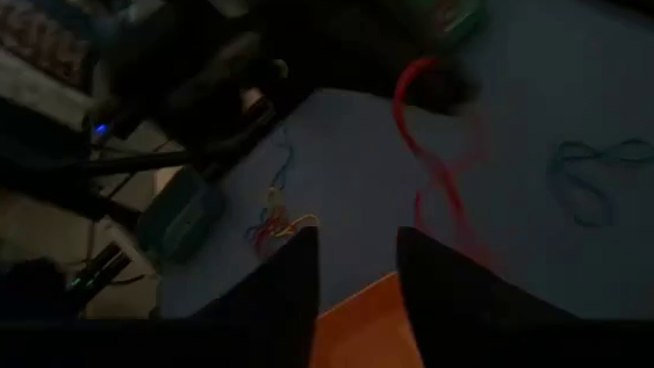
**Under 0.03 metres from the camera, the point at (444, 255)? Yes or no?**
No.

**Under 0.04 metres from the camera, the point at (481, 275)? Yes or no?**
No.

**Under 0.2 metres from the camera, the point at (374, 259)? Yes or no?**
No.

**Under 0.5 metres from the camera, the point at (508, 252)? Yes or no?**
Yes.

**Under 0.3 metres from the camera, the point at (469, 129)? Yes or no?**
No.

